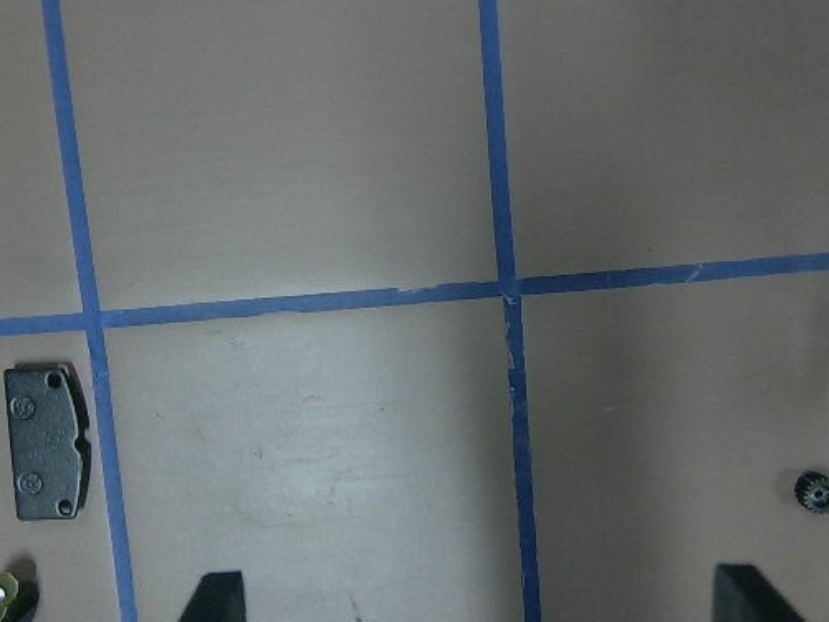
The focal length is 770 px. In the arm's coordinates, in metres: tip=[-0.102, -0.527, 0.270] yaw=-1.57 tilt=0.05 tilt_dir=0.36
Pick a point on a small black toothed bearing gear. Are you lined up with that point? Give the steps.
Small black toothed bearing gear: pixel (816, 492)
Where the gripper would land: (448, 374)
Gap right in the picture ≈ 0.210 m
Gap up in the picture ≈ -0.072 m
Picture right, in the arm's axes = (cos(yaw), sin(yaw)) = (cos(-1.57), sin(-1.57)) = (0.001, -1.000)
Picture up, in the arm's axes = (-sin(yaw), cos(yaw)) = (1.000, 0.001)
Move = gap right · picture right + gap up · picture up = 0.210 · (0.001, -1.000) + (-0.072) · (1.000, 0.001) = (-0.072, -0.210) m
New position = tip + move = (-0.102, -0.527) + (-0.072, -0.210) = (-0.174, -0.737) m
Distance to move = √((-0.072)² + (-0.210)²) = 0.222 m
Lined up (within 0.02 m)? 0.222 ≥ 0.02, so no
